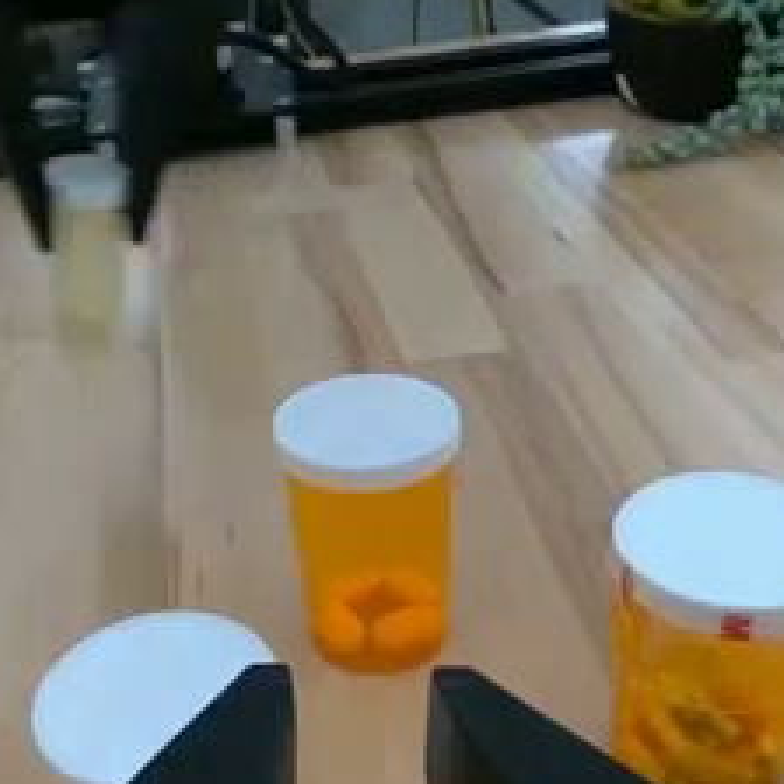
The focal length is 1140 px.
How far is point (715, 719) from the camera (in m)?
0.227
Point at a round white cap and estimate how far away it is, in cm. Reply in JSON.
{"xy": [152, 666], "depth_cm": 20.5}
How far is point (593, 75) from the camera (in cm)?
71.1
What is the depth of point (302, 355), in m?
0.458
